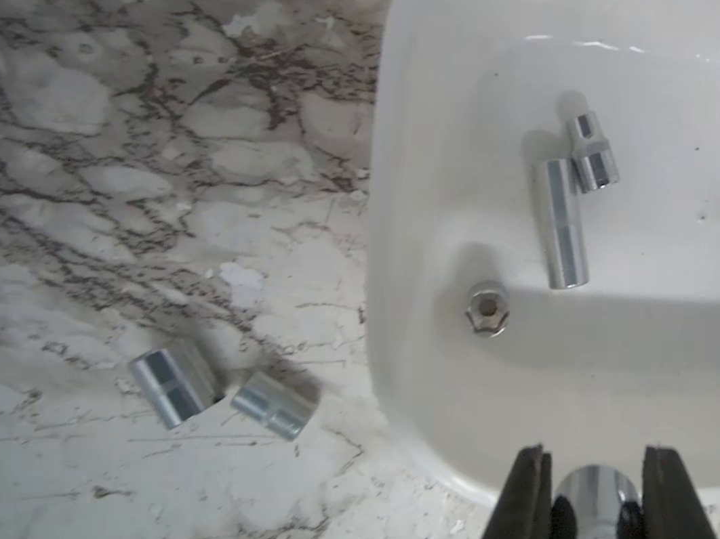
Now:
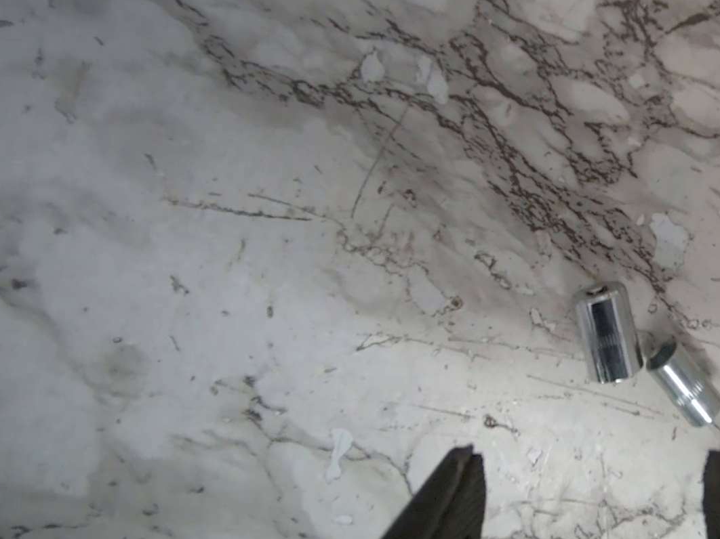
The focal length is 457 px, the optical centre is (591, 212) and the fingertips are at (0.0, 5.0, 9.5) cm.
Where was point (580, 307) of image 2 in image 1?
[134, 366]
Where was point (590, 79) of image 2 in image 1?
[122, 162]
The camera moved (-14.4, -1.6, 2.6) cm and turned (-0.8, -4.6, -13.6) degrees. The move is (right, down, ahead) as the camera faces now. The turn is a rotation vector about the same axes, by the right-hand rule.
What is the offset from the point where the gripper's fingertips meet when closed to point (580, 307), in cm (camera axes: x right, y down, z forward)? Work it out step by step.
In image 1: (134, 366)
Lens distortion: small
Without the rotation = (134, 366) rotated by (0.8, 4.6, 13.6) degrees = (183, 249)
Disparity in x = 183 - 580 = -397 px
Pixels from centre = 183 - 591 = -408 px
Depth = (focal length * move right - pixels from centre * move ahead) / disparity = (457 * (-14.4) - (-408) * 2.6) / (-397) = (-6580.8 - (-1060.8)) / (-397) = -5520 / (-397) = 13.9 cm
Right of the camera ~ -0.3 cm
Down from the camera ~ 2.7 cm
Offset = (right, down, depth) - fingertips = (-0.3, 2.7, 13.9) - (0.0, 5.0, 9.5) = (-0.3, -2.3, 4.4) cm
Between the fingers? no
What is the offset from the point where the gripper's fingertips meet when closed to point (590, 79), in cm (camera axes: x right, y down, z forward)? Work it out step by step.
In image 1: (122, 162)
Lens distortion: small
Without the rotation = (122, 162) rotated by (0.8, 4.6, 13.6) degrees = (213, 62)
Disparity in x = 213 - 590 = -377 px
Pixels from centre = 213 - 591 = -378 px
Depth = (focal length * move right - pixels from centre * move ahead) / disparity = (457 * (-14.4) - (-378) * 2.6) / (-377) = (-6580.8 - (-982.8)) / (-377) = -5598 / (-377) = 14.8 cm
Right of the camera ~ 0.0 cm
Down from the camera ~ -4.1 cm
Offset = (right, down, depth) - fingertips = (0.0, -4.1, 14.8) - (0.0, 5.0, 9.5) = (0.0, -9.1, 5.3) cm
Between the fingers? no
